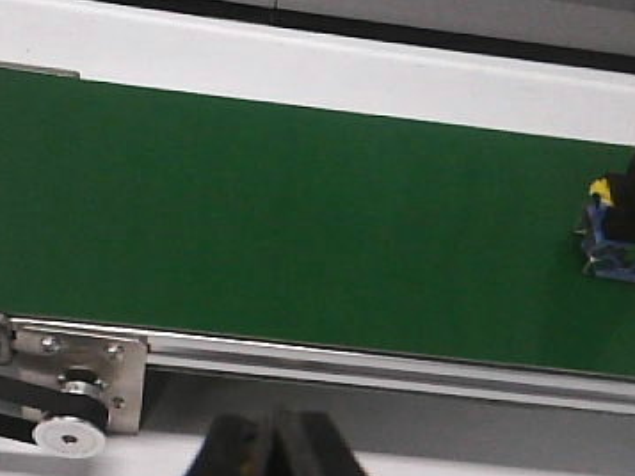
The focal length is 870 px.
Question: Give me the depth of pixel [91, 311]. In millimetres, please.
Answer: 329mm from the camera.

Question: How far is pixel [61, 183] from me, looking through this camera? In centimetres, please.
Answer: Approximately 37.3cm.

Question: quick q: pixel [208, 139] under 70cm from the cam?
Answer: Yes

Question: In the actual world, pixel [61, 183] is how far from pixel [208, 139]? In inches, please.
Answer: Roughly 2.9in.

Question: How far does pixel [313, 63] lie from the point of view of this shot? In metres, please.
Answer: Somewhere near 0.587m.

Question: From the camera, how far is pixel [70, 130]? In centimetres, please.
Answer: Maybe 39.7cm.

